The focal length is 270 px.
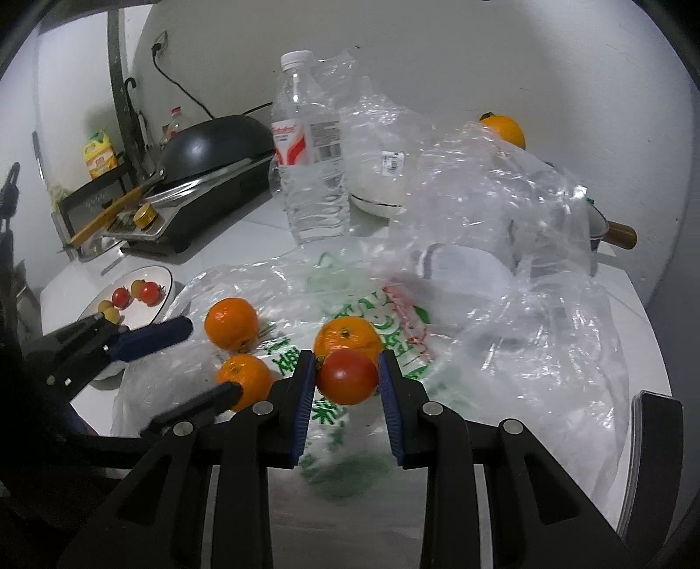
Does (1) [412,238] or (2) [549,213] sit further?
(1) [412,238]

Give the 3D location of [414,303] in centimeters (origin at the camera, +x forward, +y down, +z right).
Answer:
(17.7, 1.2, 4.6)

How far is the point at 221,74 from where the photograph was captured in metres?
0.533

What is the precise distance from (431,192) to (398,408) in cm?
15.0

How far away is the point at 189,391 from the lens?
6.90 inches

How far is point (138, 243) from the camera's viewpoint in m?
0.424

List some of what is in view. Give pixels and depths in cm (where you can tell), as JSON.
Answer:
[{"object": "red tomato", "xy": [347, 377], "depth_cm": 11.1}, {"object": "wooden handle", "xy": [612, 232]}, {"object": "orange", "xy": [348, 339], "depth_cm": 15.9}, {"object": "black wok", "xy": [210, 145], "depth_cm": 41.5}]

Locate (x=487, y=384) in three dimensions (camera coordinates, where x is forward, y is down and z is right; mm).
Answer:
(146, 62, 90)

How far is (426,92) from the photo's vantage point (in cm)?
41.5

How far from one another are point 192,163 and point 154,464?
51.4 centimetres

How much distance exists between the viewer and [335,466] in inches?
5.09

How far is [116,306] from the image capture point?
0.254 meters

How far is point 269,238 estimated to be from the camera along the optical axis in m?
0.363

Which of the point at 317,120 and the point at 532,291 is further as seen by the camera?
the point at 317,120

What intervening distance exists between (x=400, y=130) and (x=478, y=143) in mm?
172

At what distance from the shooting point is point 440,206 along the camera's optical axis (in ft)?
0.566

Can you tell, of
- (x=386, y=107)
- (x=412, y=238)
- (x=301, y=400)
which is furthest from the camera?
(x=386, y=107)

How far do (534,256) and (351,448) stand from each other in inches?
6.44
